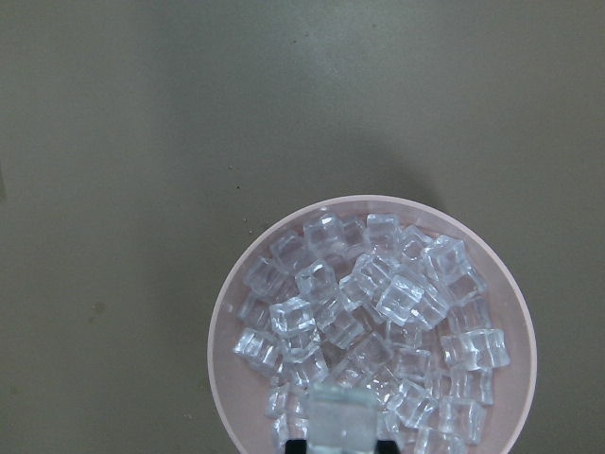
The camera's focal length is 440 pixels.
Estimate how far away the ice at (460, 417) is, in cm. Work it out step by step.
Real span ≈ 2.3 cm
Edges: (457, 435), (464, 399)
Span in the image = √((464 − 457)² + (435 − 399)²) = 37 px
Distance = focal length × real span / span in the image = 440 × 2.3 / 37 = 27.4 cm
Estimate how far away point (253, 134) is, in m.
0.37
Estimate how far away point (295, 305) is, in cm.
30.8
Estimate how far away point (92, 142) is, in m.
0.38
